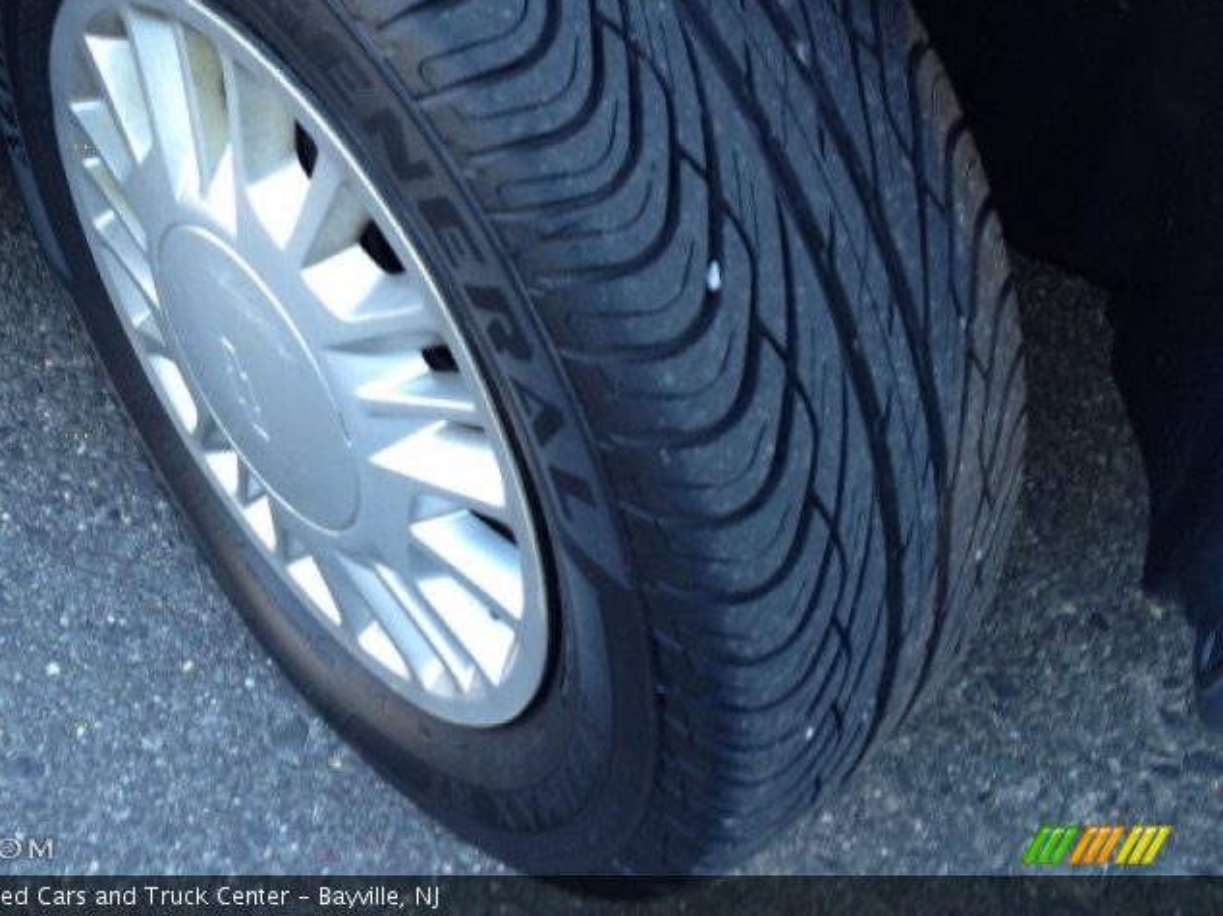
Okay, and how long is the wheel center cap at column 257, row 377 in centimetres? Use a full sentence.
From one end to the other, the wheel center cap at column 257, row 377 is roughly 17.2 centimetres.
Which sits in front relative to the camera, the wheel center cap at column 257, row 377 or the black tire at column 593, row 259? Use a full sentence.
Looking at the wheel center cap at column 257, row 377 and the black tire at column 593, row 259, what sits nearer the lens is the black tire.
